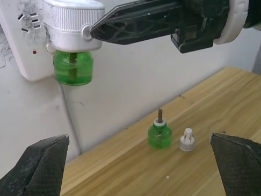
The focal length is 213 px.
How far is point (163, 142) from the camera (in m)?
0.39
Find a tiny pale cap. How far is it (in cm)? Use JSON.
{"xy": [187, 141], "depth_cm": 36.5}
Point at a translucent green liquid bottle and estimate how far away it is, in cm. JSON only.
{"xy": [73, 66], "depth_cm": 20.7}
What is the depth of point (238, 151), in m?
0.08
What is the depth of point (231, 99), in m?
0.49
